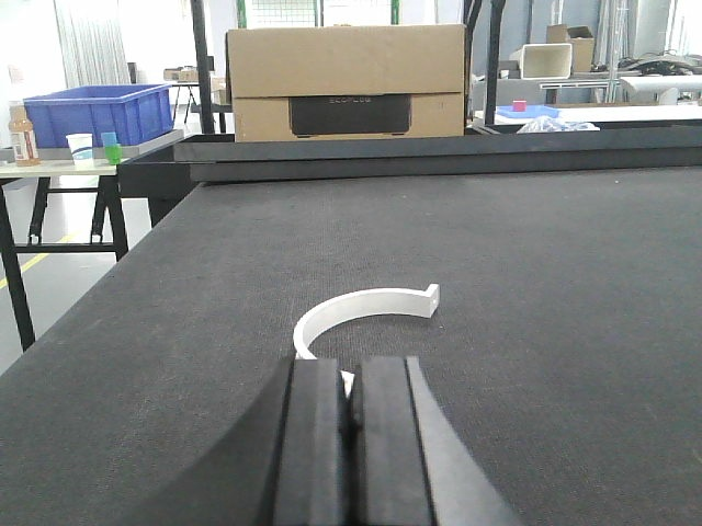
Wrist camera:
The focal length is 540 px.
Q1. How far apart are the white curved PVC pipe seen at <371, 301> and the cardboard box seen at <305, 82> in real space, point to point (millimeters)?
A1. Straight line: 677 millimeters.

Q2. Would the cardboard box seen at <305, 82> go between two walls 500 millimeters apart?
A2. yep

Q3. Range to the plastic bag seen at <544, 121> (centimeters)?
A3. The plastic bag seen at <544, 121> sits about 188.3 centimeters away.

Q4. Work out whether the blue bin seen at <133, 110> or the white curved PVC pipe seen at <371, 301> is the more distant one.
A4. The blue bin is the farther one.

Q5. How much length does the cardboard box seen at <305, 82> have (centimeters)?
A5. Around 45.8 centimeters long.

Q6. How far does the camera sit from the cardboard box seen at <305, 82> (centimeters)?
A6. The cardboard box seen at <305, 82> sits about 107.5 centimeters away.

